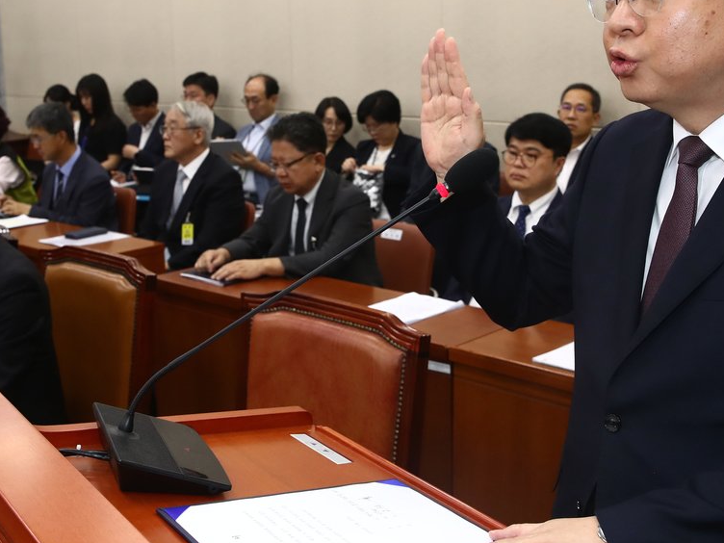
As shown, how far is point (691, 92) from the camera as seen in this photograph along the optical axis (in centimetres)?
112

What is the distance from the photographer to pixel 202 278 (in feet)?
11.6

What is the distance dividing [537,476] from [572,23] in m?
3.63

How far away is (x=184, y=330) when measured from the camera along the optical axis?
3544mm

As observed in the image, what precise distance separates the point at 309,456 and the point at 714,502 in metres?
0.50

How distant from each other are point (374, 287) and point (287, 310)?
1.36 metres

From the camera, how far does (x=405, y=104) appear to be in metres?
6.34

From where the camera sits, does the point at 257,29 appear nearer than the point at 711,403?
No

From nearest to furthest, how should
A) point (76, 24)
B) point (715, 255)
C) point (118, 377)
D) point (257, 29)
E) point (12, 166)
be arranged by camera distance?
1. point (715, 255)
2. point (118, 377)
3. point (12, 166)
4. point (257, 29)
5. point (76, 24)

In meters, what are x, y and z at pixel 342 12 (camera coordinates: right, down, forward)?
(-0.14, -1.77, 6.56)

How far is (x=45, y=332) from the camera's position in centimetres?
229

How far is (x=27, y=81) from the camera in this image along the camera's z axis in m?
9.23

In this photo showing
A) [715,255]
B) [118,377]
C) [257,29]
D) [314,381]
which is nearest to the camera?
[715,255]

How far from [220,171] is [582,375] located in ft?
12.1

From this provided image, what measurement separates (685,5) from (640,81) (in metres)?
0.10

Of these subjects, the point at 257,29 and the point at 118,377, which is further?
the point at 257,29

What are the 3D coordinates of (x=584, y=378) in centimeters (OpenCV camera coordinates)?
(29, 14, 126)

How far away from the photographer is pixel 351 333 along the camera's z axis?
191 cm

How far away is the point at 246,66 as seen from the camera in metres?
7.27

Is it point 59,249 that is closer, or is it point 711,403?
point 711,403

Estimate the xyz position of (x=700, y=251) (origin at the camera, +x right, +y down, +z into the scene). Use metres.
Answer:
(0.39, -0.02, 1.11)

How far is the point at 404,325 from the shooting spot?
184 centimetres

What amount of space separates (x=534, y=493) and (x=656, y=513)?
1.45 metres
